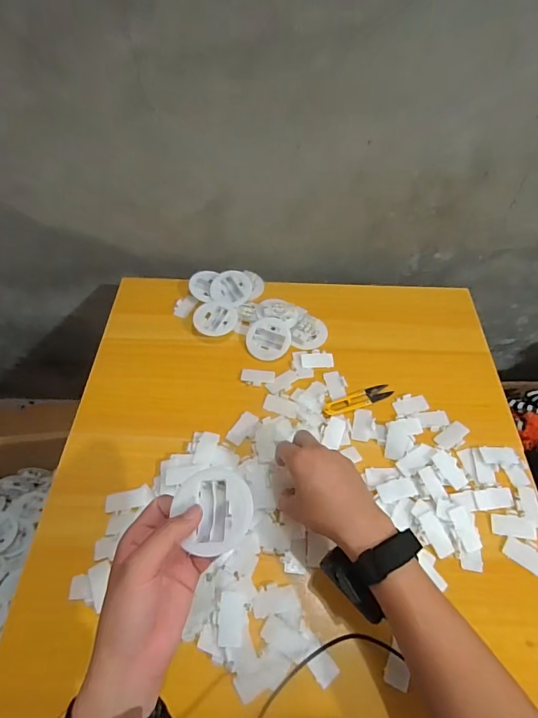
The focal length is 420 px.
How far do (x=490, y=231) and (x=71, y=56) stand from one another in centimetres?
65.4

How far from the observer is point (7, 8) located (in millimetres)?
476

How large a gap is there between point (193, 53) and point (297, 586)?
0.621m

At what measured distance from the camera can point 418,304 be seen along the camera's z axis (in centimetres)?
70.1

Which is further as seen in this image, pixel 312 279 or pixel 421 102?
pixel 312 279

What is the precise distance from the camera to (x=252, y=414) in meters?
0.570

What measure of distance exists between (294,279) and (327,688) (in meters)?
0.598

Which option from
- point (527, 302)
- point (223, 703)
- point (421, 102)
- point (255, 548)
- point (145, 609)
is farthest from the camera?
point (527, 302)

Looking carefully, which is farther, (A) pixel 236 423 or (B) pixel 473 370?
(B) pixel 473 370

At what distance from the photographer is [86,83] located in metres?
0.526

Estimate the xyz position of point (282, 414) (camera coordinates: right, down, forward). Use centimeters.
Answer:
(1.8, 7.6, 56.7)

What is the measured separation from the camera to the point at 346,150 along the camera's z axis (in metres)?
0.591

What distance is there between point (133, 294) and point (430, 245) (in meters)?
0.513

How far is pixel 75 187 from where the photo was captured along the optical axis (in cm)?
64.1

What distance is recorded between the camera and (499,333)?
895 mm

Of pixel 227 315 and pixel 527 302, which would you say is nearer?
pixel 227 315

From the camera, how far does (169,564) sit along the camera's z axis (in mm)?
342

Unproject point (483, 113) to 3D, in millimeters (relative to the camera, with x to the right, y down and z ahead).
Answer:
(285, -326, 553)

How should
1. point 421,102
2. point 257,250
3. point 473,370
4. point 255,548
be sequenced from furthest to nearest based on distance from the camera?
point 257,250
point 473,370
point 421,102
point 255,548

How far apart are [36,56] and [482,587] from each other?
809 millimetres

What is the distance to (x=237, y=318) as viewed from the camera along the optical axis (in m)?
0.654

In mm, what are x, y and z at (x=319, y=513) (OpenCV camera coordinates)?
(49, 149, 403)

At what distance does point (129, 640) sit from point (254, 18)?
0.616 meters
